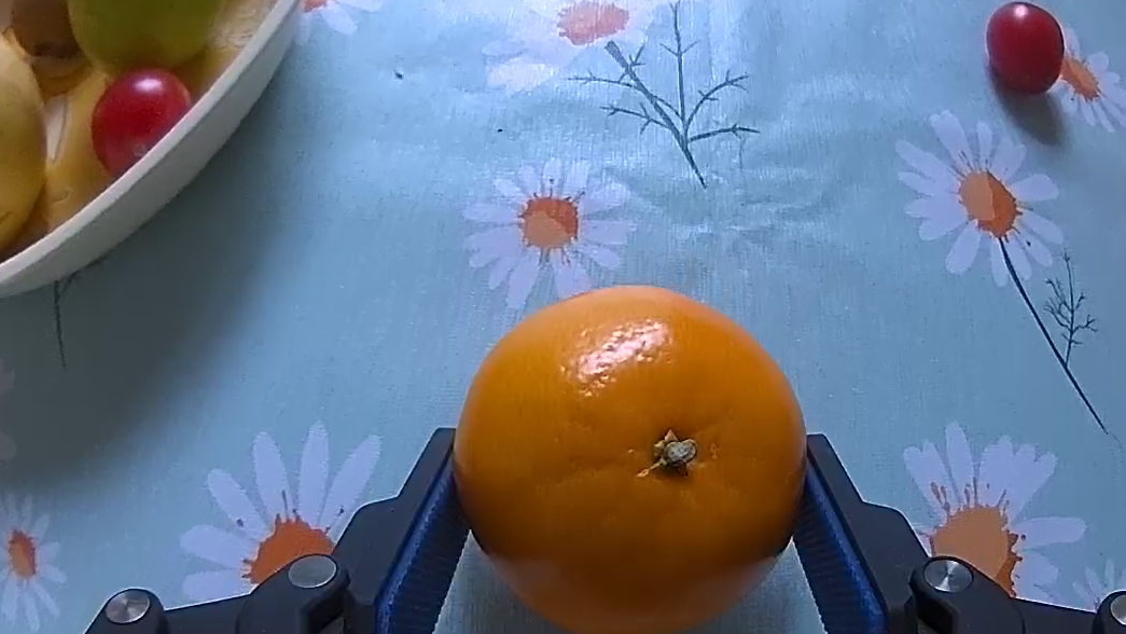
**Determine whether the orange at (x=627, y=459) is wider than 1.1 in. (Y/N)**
Y

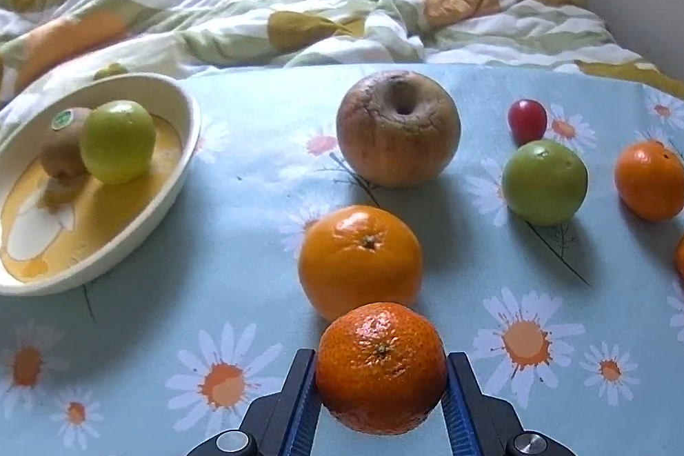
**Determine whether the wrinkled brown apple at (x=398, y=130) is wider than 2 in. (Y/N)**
Y

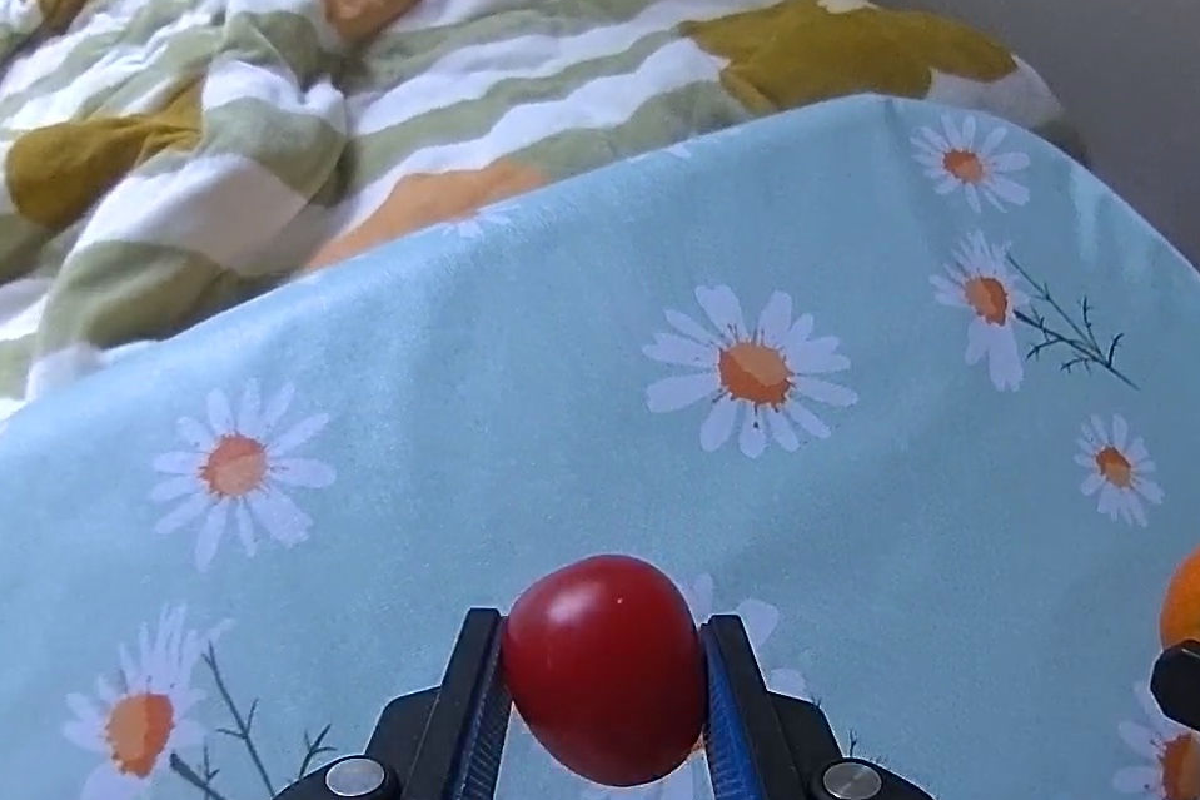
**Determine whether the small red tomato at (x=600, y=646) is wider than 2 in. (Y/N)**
N

